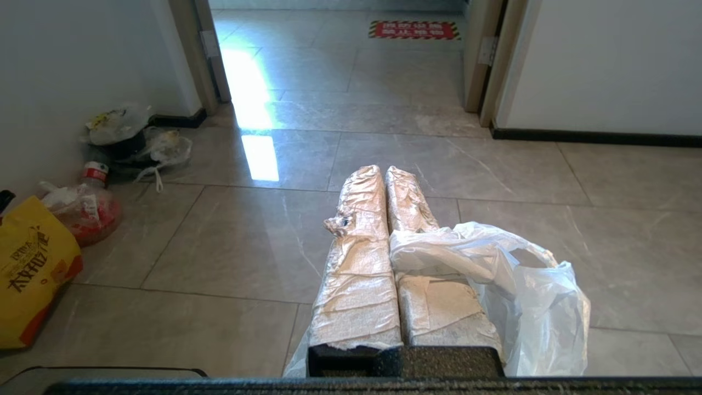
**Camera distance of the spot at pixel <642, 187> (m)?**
approximately 1.159 metres

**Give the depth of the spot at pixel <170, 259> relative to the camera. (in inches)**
approximately 37.9 inches

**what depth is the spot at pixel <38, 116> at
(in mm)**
approximately 992 millimetres

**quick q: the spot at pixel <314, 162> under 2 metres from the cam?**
yes

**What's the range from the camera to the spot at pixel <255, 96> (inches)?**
approximately 67.3 inches

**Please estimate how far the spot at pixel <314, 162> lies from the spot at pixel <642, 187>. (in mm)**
approximately 1115 millimetres

